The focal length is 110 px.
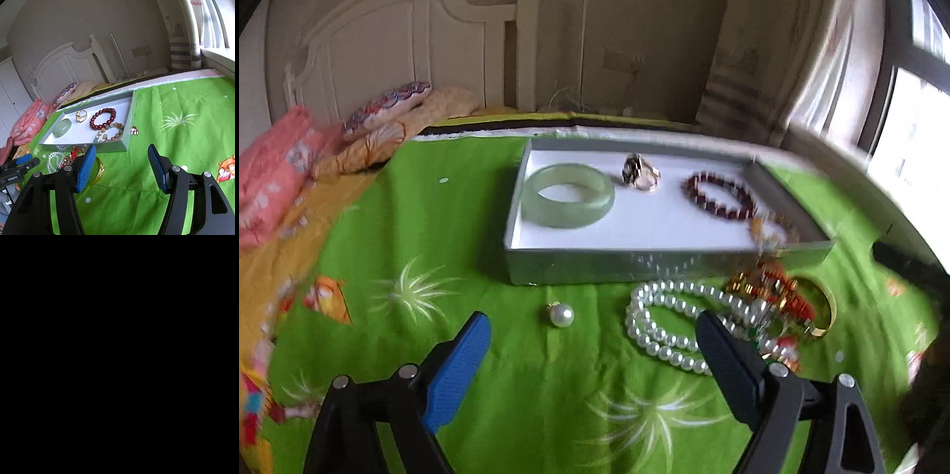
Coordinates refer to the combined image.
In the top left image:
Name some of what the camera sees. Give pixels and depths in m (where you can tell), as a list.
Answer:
- window ledge (229,61)
- small trinket (134,130): 0.216 m
- green cartoon sheet (193,144): 0.132 m
- pink quilt (29,124): 0.912 m
- mixed bead bracelet (110,134)

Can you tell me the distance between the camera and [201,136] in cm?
13.6

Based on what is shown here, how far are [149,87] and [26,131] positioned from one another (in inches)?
47.99

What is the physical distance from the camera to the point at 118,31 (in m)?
0.807

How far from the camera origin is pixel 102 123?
0.926 ft

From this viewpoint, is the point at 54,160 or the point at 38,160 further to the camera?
the point at 54,160

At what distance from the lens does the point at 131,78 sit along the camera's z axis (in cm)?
93.6

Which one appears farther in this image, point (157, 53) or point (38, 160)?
point (157, 53)

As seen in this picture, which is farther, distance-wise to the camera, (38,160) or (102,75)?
(102,75)

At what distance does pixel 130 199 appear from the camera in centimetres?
11.4

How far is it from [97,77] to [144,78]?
0.852 meters

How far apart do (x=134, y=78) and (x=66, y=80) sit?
2.935 feet

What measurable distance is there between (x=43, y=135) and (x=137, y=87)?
0.426m

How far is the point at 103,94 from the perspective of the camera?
0.454 metres

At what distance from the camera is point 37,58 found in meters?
1.189

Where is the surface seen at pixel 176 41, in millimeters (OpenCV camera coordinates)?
(365, -486, 512)

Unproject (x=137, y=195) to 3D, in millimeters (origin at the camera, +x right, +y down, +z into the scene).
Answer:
(25, 99, 115)

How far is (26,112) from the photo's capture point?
987 mm
